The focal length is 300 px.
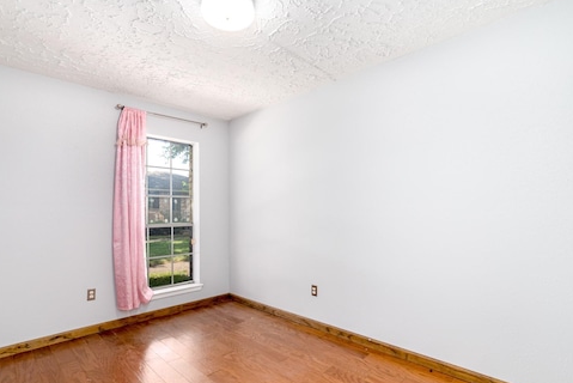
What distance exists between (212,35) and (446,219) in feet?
6.83

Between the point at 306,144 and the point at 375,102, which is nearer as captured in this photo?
the point at 375,102

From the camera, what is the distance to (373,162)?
8.55ft

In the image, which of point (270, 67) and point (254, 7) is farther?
point (270, 67)

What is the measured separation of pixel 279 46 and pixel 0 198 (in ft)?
8.29

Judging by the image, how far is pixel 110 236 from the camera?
291 centimetres

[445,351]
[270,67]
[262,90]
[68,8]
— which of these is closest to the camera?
[68,8]

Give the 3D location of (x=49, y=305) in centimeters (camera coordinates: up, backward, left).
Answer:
(-101, -248, 209)

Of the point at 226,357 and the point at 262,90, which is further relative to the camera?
the point at 262,90

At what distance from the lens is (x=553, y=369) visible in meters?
1.77

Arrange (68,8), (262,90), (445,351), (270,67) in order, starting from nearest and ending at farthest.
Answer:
(68,8) → (445,351) → (270,67) → (262,90)

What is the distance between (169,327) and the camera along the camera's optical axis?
290cm

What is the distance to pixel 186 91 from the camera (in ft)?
9.97

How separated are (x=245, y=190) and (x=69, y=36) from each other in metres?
2.24

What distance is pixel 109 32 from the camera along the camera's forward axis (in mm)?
2036

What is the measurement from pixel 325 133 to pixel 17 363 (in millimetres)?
3189

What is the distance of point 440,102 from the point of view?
2.27 metres

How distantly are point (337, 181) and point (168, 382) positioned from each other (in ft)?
6.86

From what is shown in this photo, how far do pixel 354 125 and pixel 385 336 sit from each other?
5.94 feet

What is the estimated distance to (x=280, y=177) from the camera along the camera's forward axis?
3.35 m

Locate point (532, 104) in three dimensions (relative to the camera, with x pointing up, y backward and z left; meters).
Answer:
(0.51, -1.91, -1.46)

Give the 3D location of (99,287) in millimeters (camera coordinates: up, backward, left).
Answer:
(-946, -2795, 1832)

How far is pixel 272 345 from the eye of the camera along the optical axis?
255cm
